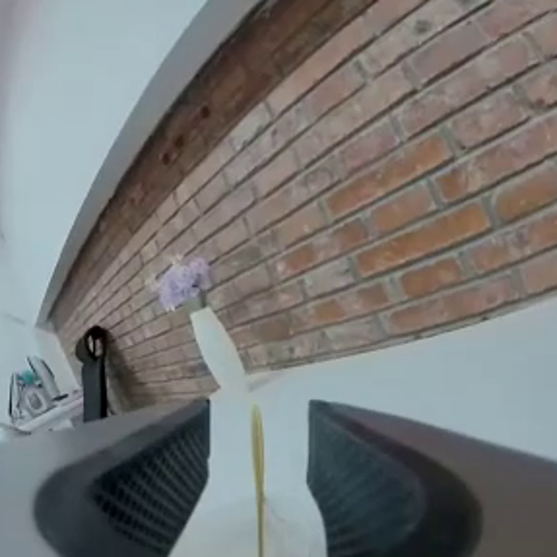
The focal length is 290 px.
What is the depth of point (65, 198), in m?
0.977
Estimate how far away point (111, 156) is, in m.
0.733
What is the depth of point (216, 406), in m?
0.644
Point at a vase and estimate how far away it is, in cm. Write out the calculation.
Pixel: (216, 344)
Edge pixels: (197, 309), (237, 389)
Apparent size = sqrt((237 - 197)**2 + (389 - 309)**2) = 89 px
True size ~ 20.5 cm
Depth = focal length * true size / apparent size = 290 * 20.5 / 89 = 66.8 cm
